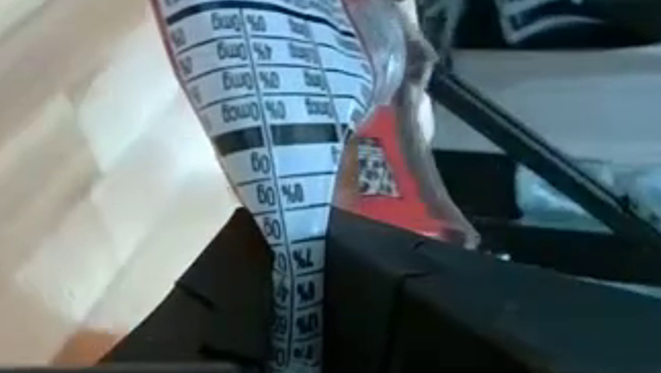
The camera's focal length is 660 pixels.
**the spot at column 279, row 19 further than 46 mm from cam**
Yes

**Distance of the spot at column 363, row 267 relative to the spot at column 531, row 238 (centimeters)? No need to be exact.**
59 cm

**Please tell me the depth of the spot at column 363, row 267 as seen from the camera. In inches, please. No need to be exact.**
3 in

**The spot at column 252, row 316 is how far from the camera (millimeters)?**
68 mm

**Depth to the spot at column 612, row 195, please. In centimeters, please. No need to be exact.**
61 cm

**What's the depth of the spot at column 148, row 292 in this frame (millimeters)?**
332 mm

